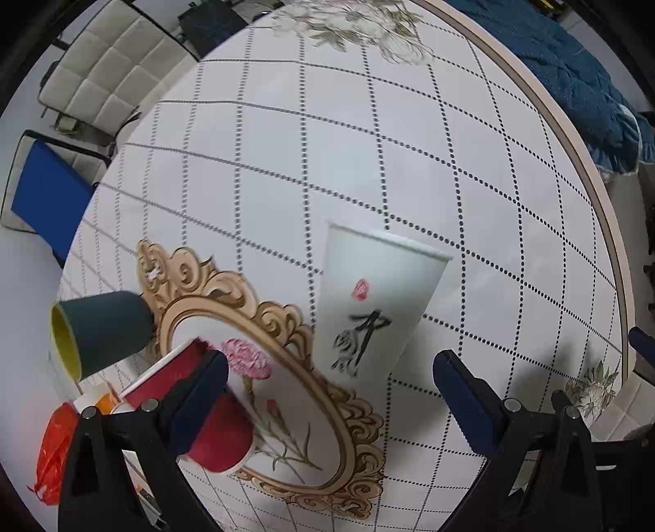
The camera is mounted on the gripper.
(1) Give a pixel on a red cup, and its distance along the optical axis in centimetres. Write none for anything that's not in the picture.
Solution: <213, 426>, 16.0 centimetres
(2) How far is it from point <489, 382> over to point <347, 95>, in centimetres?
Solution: 28.0 centimetres
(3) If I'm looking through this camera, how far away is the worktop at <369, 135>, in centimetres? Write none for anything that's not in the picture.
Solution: 17.3 centimetres
